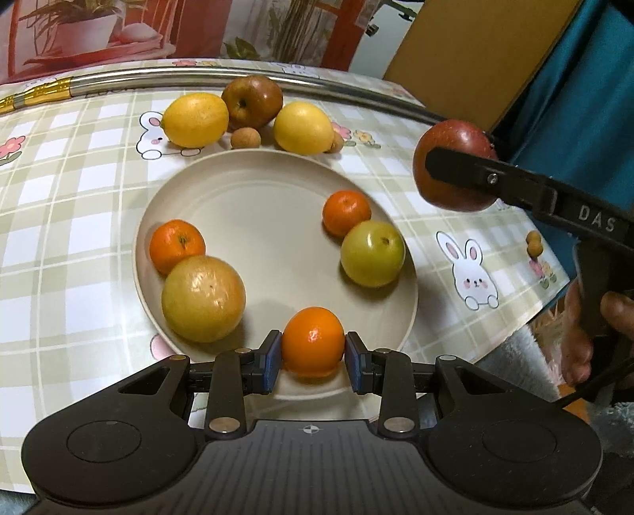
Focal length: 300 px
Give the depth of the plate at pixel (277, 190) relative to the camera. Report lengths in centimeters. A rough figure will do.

Around 24 cm.

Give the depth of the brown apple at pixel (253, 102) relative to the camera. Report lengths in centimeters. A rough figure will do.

Around 25 cm.

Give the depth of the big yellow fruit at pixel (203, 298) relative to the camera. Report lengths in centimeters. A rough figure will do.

Around 13 cm.

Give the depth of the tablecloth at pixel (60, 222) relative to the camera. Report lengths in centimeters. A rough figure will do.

Around 17 cm.

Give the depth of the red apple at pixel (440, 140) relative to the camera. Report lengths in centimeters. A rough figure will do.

Around 15 cm.

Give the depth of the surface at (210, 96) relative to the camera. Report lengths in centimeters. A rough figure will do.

Around 22 cm.

